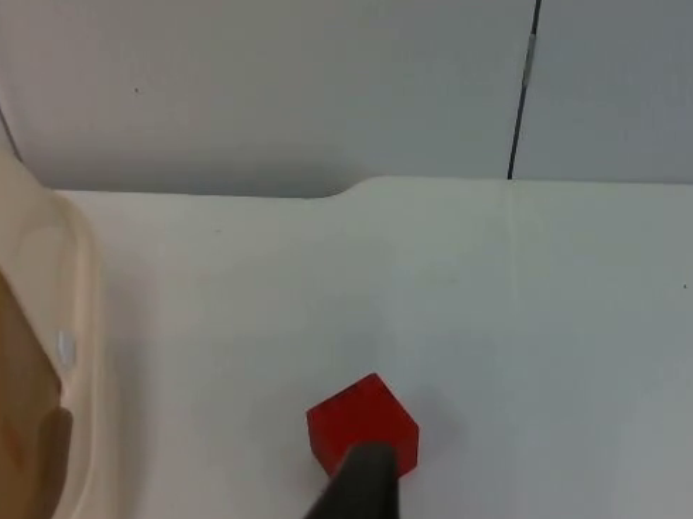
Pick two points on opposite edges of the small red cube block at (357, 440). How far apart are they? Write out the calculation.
True span ~ 6.3 cm
Edges: (320, 462), (406, 413)
Span in the image = sqrt((406 - 320)**2 + (462 - 413)**2) = 99 px
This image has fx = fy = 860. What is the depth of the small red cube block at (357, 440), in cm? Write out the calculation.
Distance = focal length * true span / span in the image = 860 * 6.3 / 99 = 54.7 cm
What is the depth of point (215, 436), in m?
0.559
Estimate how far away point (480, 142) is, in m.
0.695
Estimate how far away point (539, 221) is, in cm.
69.9
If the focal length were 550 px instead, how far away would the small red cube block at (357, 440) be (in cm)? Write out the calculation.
Distance = focal length * true span / span in the image = 550 * 6.3 / 99 = 35.0 cm
